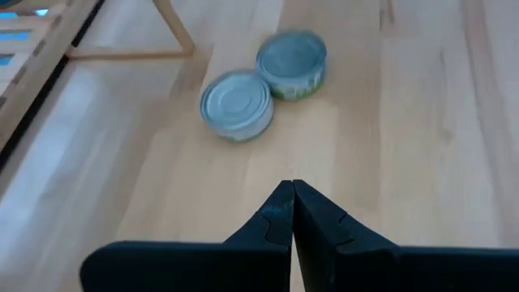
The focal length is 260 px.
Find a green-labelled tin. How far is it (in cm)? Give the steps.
Position in the image: (290, 59)
Endpoints: (256, 64), (325, 64)
Size in the image = 325 − 256 = 69 px
Actual size ≈ 8.2 cm
Depth = focal length × actual size ÷ size in the image = 260 × 8.2 ÷ 69 = 30.9 cm
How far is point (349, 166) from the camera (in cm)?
27.3
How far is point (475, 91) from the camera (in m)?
0.278
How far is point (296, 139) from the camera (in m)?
0.301
